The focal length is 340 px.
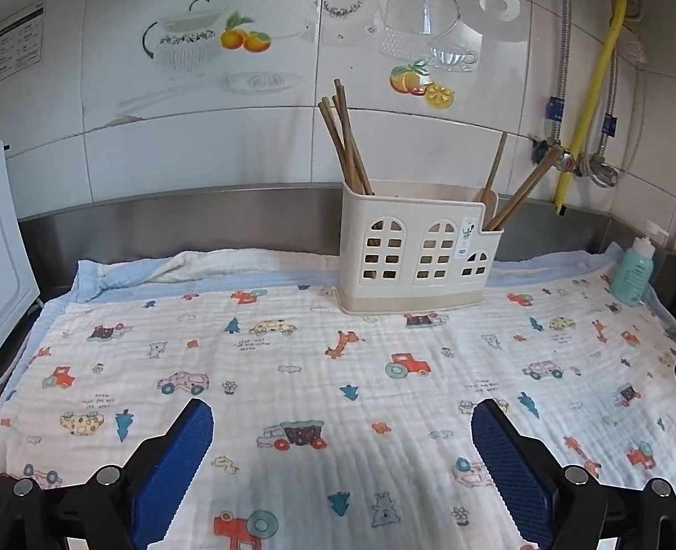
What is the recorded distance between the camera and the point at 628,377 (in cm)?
30.6

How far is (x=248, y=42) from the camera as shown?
0.358 metres

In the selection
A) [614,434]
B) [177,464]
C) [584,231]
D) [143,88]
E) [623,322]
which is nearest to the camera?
[177,464]

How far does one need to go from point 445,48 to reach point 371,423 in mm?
486

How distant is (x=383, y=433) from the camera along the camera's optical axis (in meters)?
0.256

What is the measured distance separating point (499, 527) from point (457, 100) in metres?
0.516

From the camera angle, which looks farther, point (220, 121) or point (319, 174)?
point (319, 174)

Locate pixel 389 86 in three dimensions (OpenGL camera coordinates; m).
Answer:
(0.068, 0.261, -0.421)

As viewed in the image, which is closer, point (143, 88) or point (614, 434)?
point (614, 434)

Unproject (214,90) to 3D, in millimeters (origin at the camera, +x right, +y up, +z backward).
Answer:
(-158, 242, -381)

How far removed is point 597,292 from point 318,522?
0.584 m

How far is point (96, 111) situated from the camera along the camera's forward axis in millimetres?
348

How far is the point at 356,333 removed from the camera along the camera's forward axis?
36.7 centimetres

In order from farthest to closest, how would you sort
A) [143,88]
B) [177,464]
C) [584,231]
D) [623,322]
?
[584,231] → [623,322] → [143,88] → [177,464]

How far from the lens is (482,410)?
103 millimetres

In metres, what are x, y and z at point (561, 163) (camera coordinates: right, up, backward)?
(0.347, 0.184, -0.440)

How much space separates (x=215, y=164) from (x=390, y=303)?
0.294m

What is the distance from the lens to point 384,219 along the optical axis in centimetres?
34.1

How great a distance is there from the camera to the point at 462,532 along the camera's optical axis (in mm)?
177

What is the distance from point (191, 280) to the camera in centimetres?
43.5

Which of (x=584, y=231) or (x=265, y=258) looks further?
(x=584, y=231)

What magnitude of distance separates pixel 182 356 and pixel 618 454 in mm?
451

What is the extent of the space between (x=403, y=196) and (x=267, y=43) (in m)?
0.266
